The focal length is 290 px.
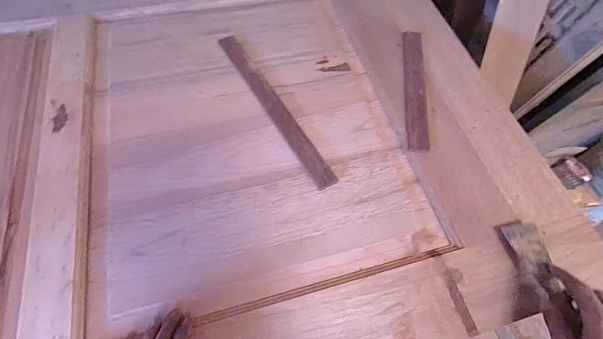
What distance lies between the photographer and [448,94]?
1.807 feet

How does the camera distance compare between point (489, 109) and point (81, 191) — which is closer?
point (81, 191)

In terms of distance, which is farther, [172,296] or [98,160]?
[98,160]

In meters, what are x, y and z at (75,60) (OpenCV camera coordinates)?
(-0.417, -0.202, 0.538)

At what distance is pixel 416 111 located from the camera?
51.7 centimetres

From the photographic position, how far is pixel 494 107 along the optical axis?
0.547 metres

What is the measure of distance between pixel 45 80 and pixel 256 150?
1.335ft

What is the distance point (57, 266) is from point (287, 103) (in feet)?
1.323

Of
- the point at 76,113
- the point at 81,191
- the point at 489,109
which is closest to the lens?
the point at 81,191

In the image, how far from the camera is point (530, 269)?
0.392m

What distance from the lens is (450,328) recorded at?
1.226ft

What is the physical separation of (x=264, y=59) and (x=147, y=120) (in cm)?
23.8

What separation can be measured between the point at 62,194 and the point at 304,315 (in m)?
0.385

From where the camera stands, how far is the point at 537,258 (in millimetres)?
397

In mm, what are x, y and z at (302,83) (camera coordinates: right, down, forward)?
(2, -159, 544)

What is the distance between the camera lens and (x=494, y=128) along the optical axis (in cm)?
51.6

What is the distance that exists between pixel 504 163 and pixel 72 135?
0.703 metres

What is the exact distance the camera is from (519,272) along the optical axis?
0.405 m

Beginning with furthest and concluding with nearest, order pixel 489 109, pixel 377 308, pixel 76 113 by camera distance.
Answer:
1. pixel 489 109
2. pixel 76 113
3. pixel 377 308

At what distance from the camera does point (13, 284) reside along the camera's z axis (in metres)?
0.375

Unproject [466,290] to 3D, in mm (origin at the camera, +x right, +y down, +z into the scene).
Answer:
(222, 162, 397)

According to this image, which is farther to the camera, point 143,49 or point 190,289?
point 143,49

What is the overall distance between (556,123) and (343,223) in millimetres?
1077
